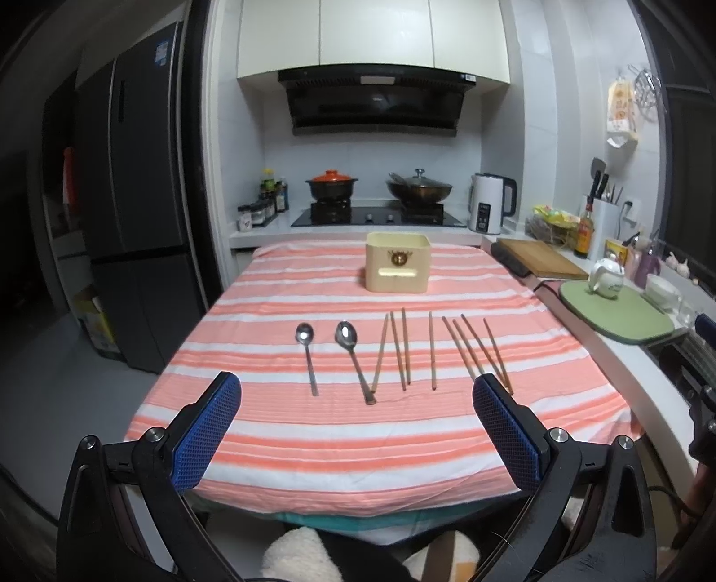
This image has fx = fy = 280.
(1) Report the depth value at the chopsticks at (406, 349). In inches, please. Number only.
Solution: 19.8
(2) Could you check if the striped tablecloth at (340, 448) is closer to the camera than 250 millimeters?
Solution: No
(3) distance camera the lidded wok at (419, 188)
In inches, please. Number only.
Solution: 44.3
